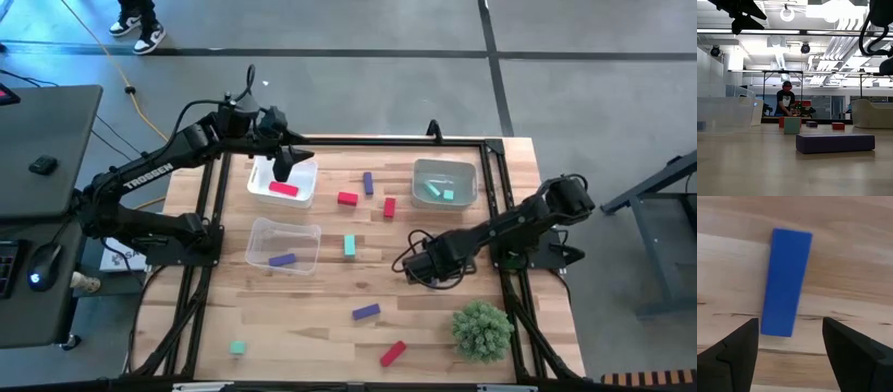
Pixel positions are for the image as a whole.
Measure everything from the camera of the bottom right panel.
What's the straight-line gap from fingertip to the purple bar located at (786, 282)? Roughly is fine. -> 3 cm from the fingertips.
